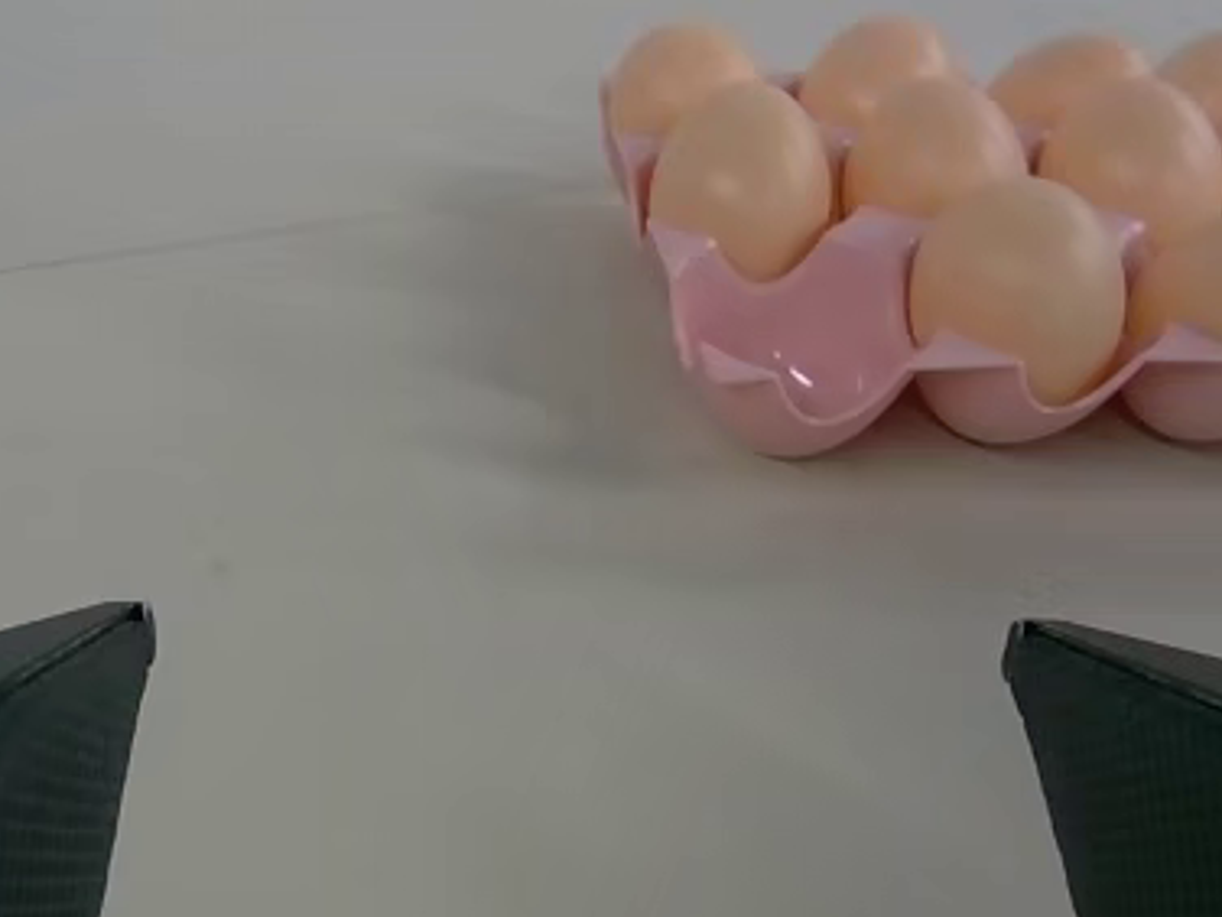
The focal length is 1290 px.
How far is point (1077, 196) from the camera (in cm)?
25.2
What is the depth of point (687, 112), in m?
0.28
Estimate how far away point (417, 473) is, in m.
0.25
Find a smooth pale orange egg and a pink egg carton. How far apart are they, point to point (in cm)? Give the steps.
Smooth pale orange egg: at (742, 177), depth ~ 26.6 cm
Pink egg carton: at (801, 359), depth ~ 25.4 cm
Difference in the image plane ~ 4.1 cm
Depth difference = 26.6 - 25.4 = 1.2 cm
Straight-line distance = sqrt(difference in the image plane**2 + depth difference**2) = sqrt(4.1**2 + 1.2**2) = 4.3 cm
